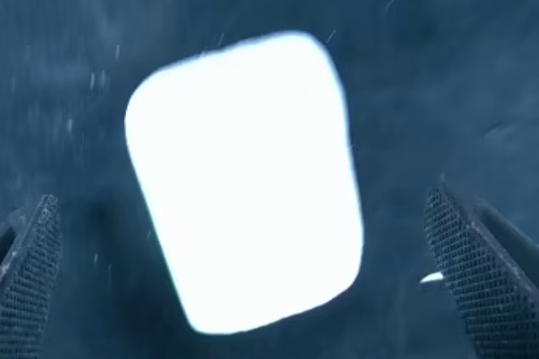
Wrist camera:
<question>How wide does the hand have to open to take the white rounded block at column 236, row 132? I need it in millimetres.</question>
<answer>around 62 millimetres</answer>
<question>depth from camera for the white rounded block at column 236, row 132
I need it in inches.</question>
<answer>around 5.4 inches</answer>
